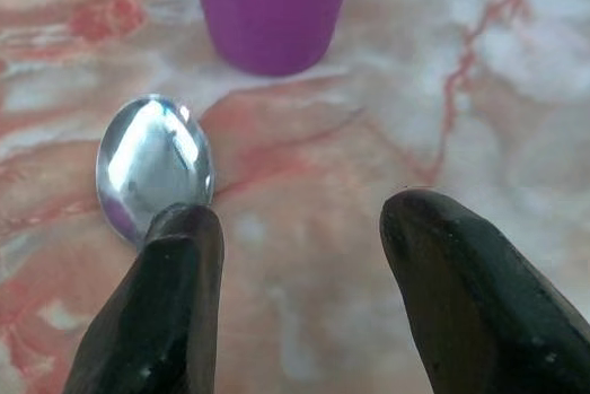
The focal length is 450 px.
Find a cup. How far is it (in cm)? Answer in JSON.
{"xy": [270, 17], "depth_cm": 16.2}
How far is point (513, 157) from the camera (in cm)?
17.5
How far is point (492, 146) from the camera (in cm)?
17.8
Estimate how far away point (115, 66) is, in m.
0.21
